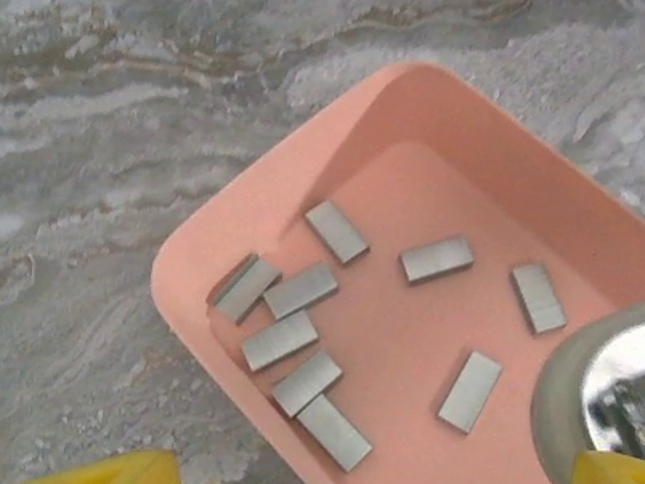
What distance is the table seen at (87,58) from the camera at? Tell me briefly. 29.6cm or so.
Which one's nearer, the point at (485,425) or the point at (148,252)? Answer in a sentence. That's the point at (485,425).
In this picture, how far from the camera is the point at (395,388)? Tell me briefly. About 22.1cm from the camera.
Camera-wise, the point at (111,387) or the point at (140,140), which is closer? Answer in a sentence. It looks like the point at (111,387) is nearer.
